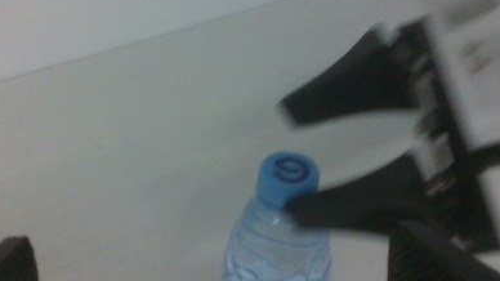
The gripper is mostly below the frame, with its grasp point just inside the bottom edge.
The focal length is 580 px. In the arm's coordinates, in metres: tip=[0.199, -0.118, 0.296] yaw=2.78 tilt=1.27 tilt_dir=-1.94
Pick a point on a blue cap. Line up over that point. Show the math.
Blue cap: at (288, 173)
Going straight down, the gripper lands: below the image
Offset right in the image ~ 0.043 m
Offset up in the image ~ 0.143 m
Image right, in the arm's axes = (cos(yaw), sin(yaw)) = (cos(2.78), sin(2.78)) = (-0.935, 0.354)
Image up, in the arm's axes = (-sin(yaw), cos(yaw)) = (-0.354, -0.935)
Move = offset right * image right + offset up * image up = 0.043 * (-0.935, 0.354) + 0.143 * (-0.354, -0.935) = (-0.091, -0.118) m
Target = tip + move = (0.199, -0.118) + (-0.091, -0.118) = (0.108, -0.236) m
Distance to move = sqrt((-0.091)**2 + (-0.118)**2) = 0.149 m
Already lined up (within 0.02 m)? 0.149 >= 0.02, so no
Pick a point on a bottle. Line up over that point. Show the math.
Bottle: at (276, 255)
Going straight down, the gripper lands: below the image
Offset right in the image ~ 0.039 m
Offset up in the image ~ 0.128 m
Image right, in the arm's axes = (cos(yaw), sin(yaw)) = (cos(2.78), sin(2.78)) = (-0.935, 0.354)
Image up, in the arm's axes = (-sin(yaw), cos(yaw)) = (-0.354, -0.935)
Move = offset right * image right + offset up * image up = 0.039 * (-0.935, 0.354) + 0.128 * (-0.354, -0.935) = (-0.082, -0.106) m
Target = tip + move = (0.199, -0.118) + (-0.082, -0.106) = (0.117, -0.224) m
Distance to move = sqrt((-0.082)**2 + (-0.106)**2) = 0.134 m
Already lined up (within 0.02 m)? 0.134 >= 0.02, so no
